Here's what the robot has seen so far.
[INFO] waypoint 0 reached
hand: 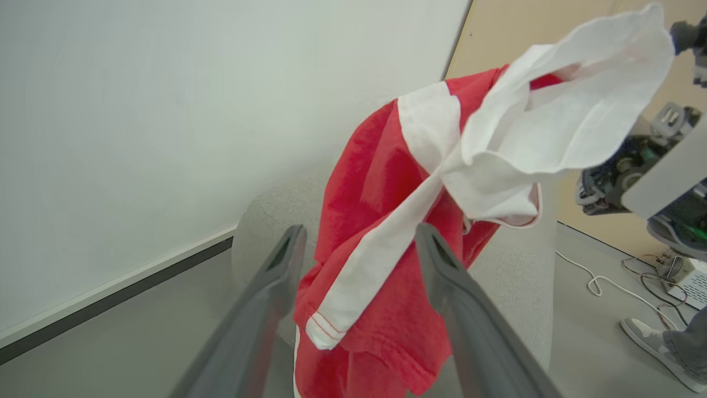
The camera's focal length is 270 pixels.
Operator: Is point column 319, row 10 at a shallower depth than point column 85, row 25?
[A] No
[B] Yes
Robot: A
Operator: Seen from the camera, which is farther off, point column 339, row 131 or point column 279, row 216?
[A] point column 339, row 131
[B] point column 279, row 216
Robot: A
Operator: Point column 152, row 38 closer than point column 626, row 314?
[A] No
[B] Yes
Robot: B
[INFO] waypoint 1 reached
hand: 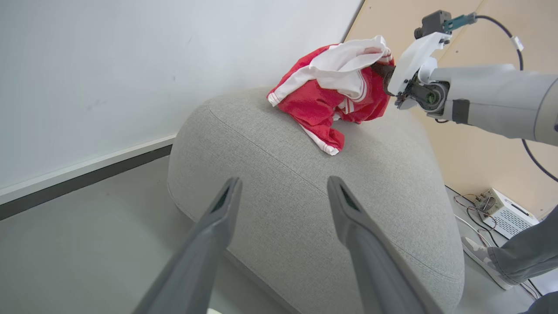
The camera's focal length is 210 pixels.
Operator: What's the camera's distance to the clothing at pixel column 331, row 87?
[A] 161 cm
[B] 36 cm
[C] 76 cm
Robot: B
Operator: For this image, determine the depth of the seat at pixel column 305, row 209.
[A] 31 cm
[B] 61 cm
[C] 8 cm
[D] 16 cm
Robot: A
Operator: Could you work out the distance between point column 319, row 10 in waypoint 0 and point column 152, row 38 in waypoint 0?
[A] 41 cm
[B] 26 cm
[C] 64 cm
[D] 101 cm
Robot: A
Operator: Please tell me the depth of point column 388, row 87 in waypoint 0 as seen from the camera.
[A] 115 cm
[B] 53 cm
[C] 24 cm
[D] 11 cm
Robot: A
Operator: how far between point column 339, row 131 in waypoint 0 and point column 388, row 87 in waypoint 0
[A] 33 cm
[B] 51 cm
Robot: A
